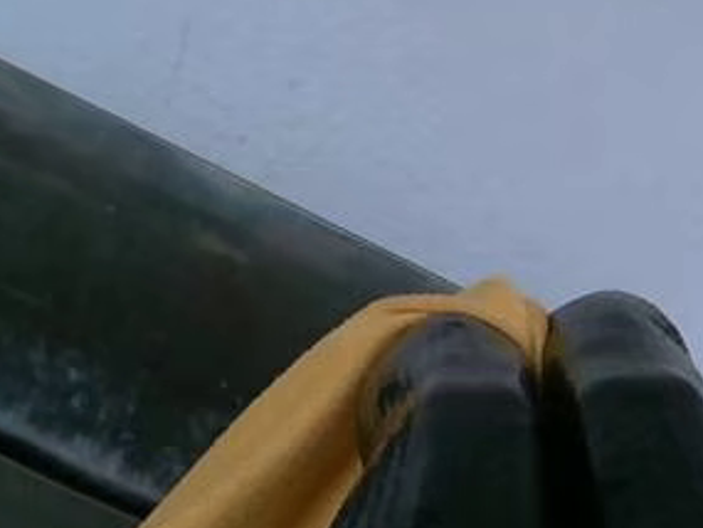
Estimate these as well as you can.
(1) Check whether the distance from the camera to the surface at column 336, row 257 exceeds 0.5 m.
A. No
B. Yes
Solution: A.
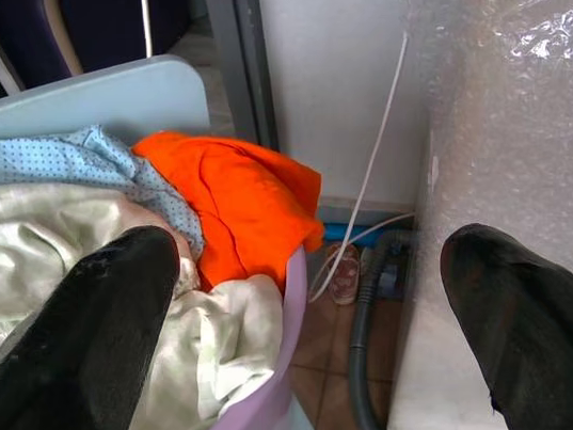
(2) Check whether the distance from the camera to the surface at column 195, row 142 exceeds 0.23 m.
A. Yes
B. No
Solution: A.
